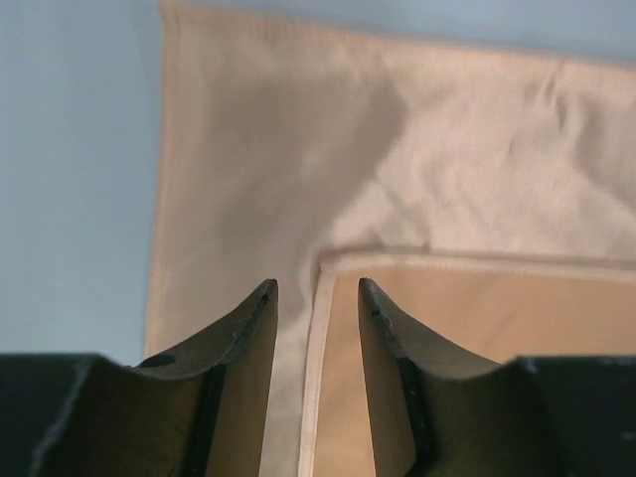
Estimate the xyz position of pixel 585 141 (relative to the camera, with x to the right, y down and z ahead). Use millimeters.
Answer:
(117, -44, 170)

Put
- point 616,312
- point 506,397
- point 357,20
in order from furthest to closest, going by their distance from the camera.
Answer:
point 616,312
point 357,20
point 506,397

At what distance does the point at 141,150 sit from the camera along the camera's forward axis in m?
0.18

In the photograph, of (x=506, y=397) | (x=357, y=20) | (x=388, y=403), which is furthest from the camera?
(x=357, y=20)

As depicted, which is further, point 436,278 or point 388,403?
point 436,278

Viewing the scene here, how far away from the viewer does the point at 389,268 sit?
18.5cm

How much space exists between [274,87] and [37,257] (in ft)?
0.48

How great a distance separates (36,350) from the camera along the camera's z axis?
20.4 cm

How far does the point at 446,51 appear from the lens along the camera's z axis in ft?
0.54

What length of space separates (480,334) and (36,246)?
0.738 ft

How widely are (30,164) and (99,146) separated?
3.6 cm

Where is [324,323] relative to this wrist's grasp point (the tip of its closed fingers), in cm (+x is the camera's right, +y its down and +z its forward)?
(0.3, 2.3, 4.3)

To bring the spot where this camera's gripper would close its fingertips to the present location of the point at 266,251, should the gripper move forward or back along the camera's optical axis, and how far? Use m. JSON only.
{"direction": "forward", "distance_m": 0.037}

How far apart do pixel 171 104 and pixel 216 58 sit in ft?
0.10

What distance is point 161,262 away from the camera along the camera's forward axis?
0.624 feet

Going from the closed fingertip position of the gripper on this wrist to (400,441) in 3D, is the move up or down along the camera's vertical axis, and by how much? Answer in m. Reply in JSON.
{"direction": "down", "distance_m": 0.020}

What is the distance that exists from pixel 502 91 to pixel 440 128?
0.099 ft

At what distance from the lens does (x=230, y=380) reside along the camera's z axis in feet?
0.23

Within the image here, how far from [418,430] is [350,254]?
0.413 feet

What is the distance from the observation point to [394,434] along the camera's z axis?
7.8 cm

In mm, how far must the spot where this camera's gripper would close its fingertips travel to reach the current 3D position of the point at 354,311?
47

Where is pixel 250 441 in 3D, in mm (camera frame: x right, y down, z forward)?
(-17, 48, 93)

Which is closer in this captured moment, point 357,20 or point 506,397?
point 506,397

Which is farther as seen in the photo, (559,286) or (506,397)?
(559,286)

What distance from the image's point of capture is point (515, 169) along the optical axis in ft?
0.57

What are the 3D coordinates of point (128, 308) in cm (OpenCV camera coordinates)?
(-9.8, 3.4, 19.6)

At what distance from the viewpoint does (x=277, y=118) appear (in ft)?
0.57
